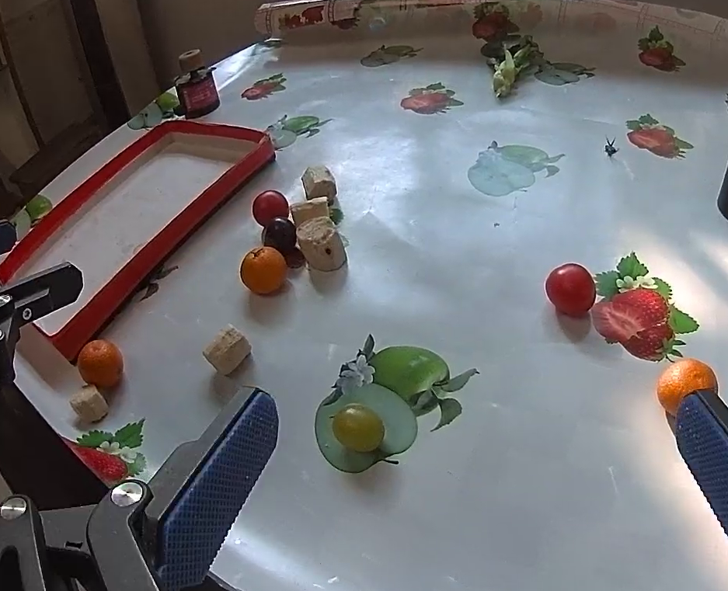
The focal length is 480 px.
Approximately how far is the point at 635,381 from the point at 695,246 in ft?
0.47

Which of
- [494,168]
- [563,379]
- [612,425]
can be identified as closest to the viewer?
[612,425]

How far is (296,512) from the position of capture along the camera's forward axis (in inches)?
9.36

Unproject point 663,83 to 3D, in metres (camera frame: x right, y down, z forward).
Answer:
(0.389, -0.283, 0.498)

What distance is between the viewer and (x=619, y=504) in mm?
201

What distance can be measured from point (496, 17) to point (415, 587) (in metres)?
0.74

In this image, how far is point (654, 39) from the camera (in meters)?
0.54

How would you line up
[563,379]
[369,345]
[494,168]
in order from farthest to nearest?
[494,168]
[369,345]
[563,379]

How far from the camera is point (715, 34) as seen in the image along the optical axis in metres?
0.48

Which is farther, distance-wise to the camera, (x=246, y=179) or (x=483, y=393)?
(x=246, y=179)

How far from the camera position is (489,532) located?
0.691 ft

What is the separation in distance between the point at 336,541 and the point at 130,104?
87.91 inches

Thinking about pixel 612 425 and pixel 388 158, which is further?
pixel 388 158

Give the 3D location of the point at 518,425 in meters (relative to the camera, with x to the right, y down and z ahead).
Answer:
(0.082, 0.073, 0.247)

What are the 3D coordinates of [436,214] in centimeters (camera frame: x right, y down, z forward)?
(5.8, -6.5, 38.1)

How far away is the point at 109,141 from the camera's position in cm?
58.8

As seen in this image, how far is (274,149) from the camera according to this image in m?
0.51

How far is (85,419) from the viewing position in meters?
0.29

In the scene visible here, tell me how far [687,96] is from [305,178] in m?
0.49

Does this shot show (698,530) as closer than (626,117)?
Yes

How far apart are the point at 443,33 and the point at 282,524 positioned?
718mm

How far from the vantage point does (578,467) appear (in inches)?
8.71

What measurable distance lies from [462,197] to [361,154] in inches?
5.07
